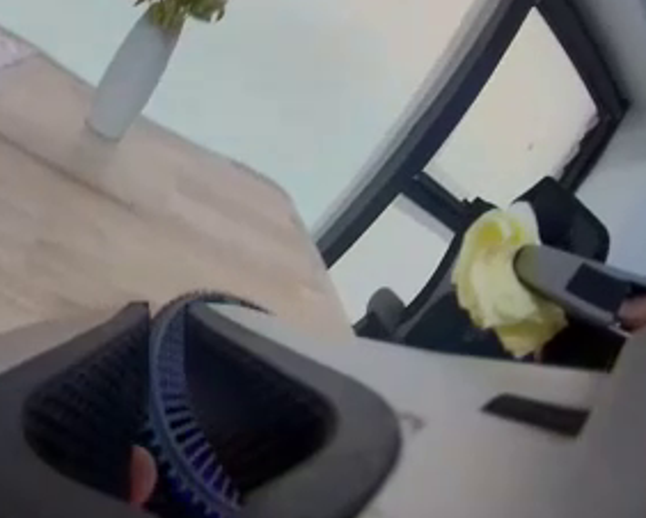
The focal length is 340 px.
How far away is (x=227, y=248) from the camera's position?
17.29 inches

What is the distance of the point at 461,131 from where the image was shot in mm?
1261

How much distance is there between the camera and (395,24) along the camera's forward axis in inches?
38.47

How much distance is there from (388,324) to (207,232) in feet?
1.695

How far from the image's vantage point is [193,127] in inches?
38.28

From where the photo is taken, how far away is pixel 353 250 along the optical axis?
148.2 cm

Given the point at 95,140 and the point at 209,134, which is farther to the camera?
the point at 209,134

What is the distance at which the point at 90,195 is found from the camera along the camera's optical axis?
303mm

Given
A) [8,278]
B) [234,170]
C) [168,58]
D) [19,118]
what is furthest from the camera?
[234,170]

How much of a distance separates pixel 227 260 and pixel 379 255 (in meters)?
1.171

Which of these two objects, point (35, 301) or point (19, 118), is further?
point (19, 118)

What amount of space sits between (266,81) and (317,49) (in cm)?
18.4

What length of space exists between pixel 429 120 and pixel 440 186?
27.7cm

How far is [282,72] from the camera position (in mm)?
954

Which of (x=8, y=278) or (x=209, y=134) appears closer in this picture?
(x=8, y=278)

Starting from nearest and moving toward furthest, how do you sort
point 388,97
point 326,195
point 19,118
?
point 19,118, point 388,97, point 326,195

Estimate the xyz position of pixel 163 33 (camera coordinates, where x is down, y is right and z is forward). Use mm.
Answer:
(-273, -178, 332)

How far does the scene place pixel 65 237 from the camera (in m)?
0.249

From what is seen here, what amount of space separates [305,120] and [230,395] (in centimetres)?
109.3

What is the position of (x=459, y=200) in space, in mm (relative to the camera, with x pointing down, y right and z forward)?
(-202, 540, 1451)

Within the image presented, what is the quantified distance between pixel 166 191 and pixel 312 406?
41.6cm

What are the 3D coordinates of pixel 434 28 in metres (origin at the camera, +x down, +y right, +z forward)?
(-0.692, 0.419, 1.030)

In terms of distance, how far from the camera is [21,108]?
0.931 ft
